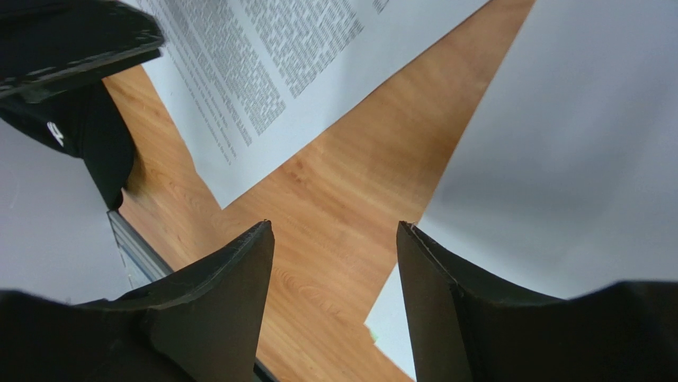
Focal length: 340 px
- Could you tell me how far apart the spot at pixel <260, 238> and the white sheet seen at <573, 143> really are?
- 111 mm
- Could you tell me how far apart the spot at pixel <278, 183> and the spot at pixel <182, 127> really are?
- 125 mm
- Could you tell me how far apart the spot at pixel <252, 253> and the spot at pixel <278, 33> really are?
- 123 mm
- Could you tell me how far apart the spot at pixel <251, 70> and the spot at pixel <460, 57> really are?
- 128 mm
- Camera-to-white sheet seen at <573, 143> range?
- 110 mm
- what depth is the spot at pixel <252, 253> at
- 113 mm
